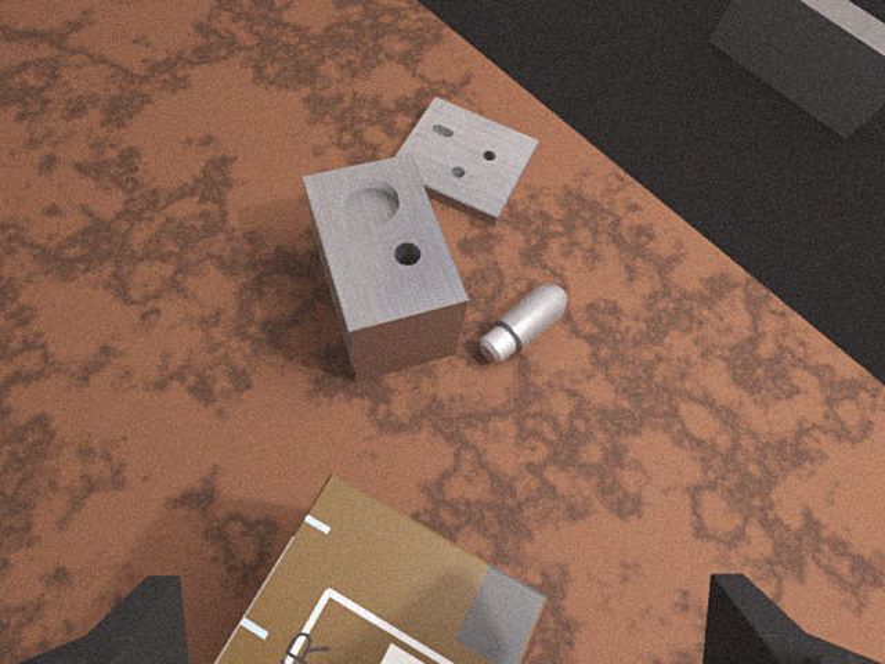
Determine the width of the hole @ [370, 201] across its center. About 0.025 meters
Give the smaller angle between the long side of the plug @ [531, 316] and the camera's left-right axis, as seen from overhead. About 42 degrees
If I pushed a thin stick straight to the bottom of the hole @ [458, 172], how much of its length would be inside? About 0.006 meters
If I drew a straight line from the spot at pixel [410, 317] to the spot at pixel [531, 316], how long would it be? About 0.072 meters
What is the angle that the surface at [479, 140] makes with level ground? About 0 degrees
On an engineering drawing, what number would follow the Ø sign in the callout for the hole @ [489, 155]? About 0.007 meters
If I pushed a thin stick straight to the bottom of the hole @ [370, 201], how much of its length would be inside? About 0.007 meters
